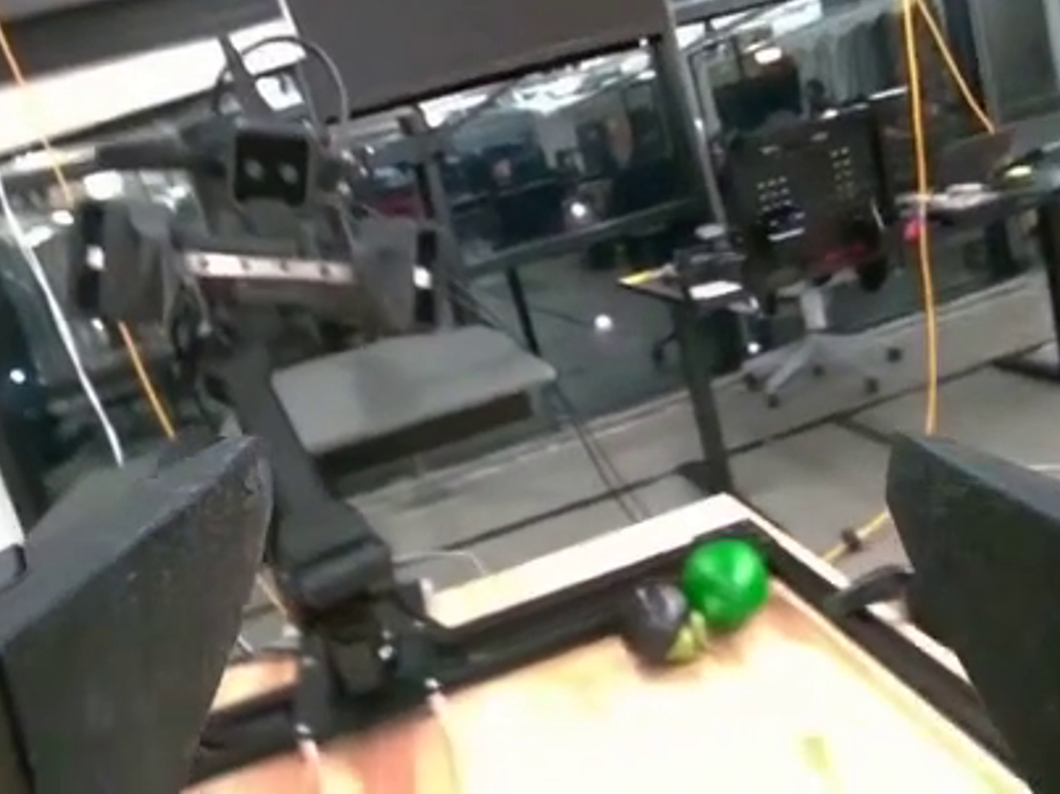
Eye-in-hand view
Not the length, the width: how wide is the green ball seen at (x=724, y=574)? (Unit: metres) No need to be exact. 0.07
The green ball seen at (x=724, y=574) is how far from the camera? (Unit: metres) No need to be exact. 0.68
